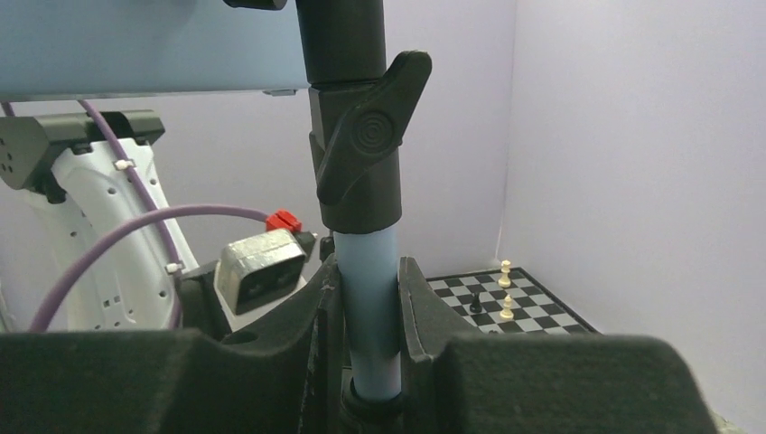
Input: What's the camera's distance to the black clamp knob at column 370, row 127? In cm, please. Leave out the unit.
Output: 9.6
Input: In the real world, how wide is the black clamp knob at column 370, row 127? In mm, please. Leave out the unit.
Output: 15
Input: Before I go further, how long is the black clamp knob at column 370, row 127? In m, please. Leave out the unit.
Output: 0.042
